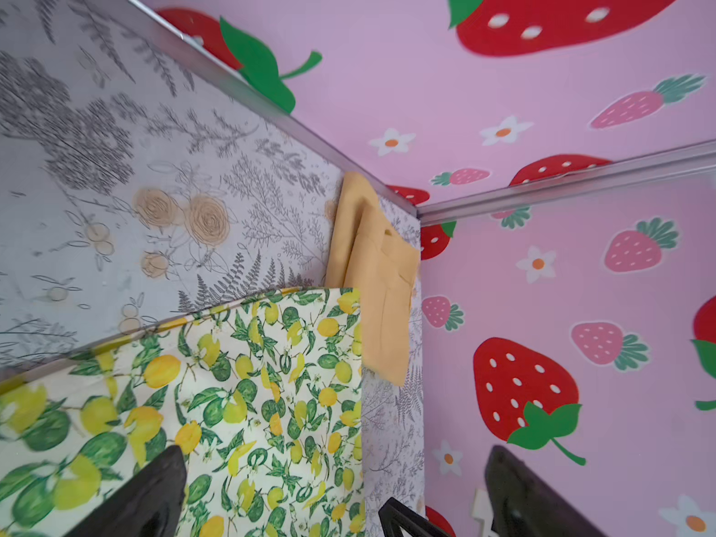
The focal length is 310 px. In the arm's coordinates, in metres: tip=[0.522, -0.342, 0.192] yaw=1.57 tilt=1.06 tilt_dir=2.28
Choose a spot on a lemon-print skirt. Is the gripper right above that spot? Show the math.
Lemon-print skirt: at (236, 382)
Where the gripper would land: (121, 390)
Gap right in the image ≈ 0.085 m
Gap up in the image ≈ -0.007 m (as if seen from straight overhead; perspective puts the point's pixel above the landing spot)
Image right, in the arm's axes = (cos(yaw), sin(yaw)) = (cos(1.57), sin(1.57)) = (0.001, 1.000)
Image up, in the arm's axes = (-sin(yaw), cos(yaw)) = (-1.000, 0.001)
Move = gap right × image right + gap up × image up = 0.085 × (0.001, 1.000) + (-0.007) × (-1.000, 0.001) = (0.007, 0.085) m
Goal = tip + move = (0.522, -0.342) + (0.007, 0.085) = (0.529, -0.257) m
Distance to move = √(0.007² + 0.085²) = 0.085 m
Lined up (within 0.02 m)? 0.085 ≥ 0.02, so no
